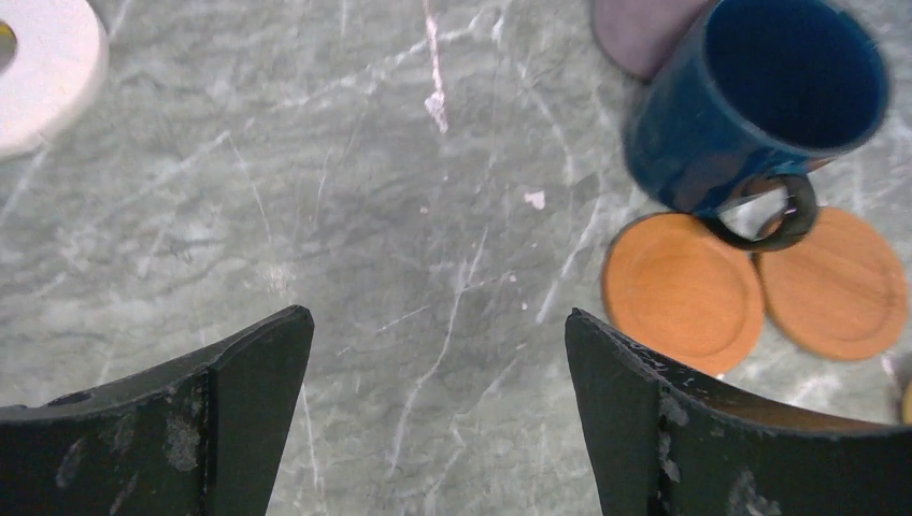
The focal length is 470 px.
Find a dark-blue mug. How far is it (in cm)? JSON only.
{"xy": [768, 99], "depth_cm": 25.4}
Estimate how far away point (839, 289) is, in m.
0.261
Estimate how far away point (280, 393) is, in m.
0.123
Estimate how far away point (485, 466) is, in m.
0.222
